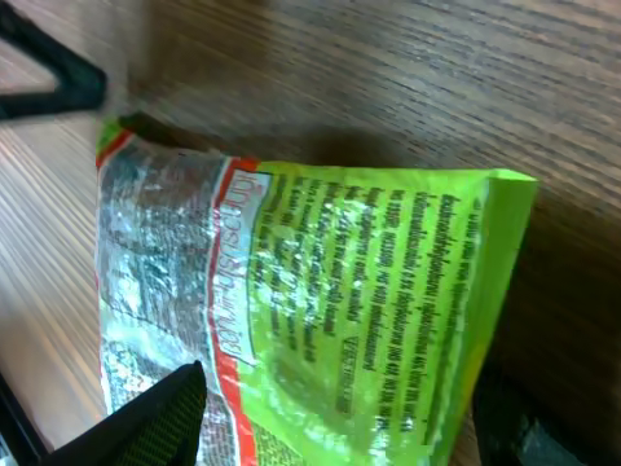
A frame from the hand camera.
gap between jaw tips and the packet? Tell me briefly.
About 2.8 cm straight-line.

